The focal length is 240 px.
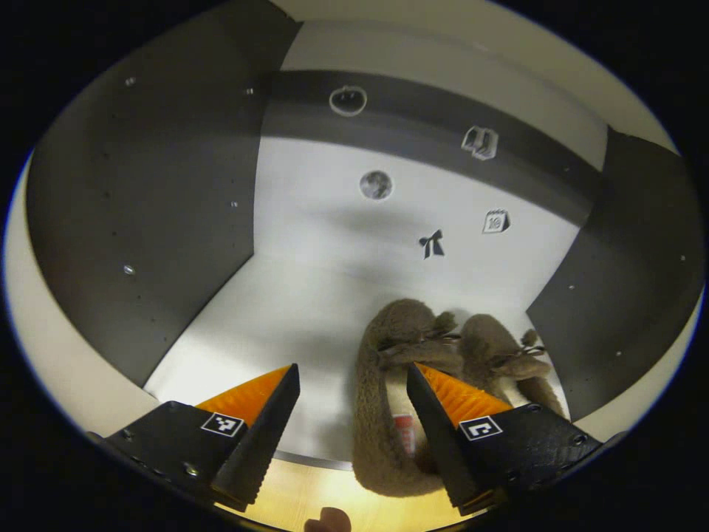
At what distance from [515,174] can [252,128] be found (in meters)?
0.358

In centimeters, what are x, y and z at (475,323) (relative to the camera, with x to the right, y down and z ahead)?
(12.9, 7.0, 22.3)

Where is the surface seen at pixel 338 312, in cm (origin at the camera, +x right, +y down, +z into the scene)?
(-2.1, 6.9, 30.1)

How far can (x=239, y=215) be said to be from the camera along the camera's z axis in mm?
300

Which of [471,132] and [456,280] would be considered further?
[456,280]

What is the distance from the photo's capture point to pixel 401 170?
279 millimetres

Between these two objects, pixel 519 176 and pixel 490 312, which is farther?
pixel 490 312

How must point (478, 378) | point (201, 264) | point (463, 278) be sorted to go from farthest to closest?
point (463, 278)
point (201, 264)
point (478, 378)

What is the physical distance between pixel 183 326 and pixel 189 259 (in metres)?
0.086

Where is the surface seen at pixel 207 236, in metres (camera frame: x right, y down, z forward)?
(-0.173, -0.040, 0.237)

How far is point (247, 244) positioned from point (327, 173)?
0.176 metres

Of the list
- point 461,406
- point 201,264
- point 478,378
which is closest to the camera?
point 461,406

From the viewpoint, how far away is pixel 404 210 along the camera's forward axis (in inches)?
12.34

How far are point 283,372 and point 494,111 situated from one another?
37.3 cm

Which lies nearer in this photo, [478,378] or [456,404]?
[456,404]

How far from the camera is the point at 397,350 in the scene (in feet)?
0.520

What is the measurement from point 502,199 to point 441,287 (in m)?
0.192

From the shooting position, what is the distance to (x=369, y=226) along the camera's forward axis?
1.117 feet

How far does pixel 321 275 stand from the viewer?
369 mm

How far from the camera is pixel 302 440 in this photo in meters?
0.141

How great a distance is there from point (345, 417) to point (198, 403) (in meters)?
0.138

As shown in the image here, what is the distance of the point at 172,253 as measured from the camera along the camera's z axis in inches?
7.09

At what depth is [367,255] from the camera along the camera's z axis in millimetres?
371
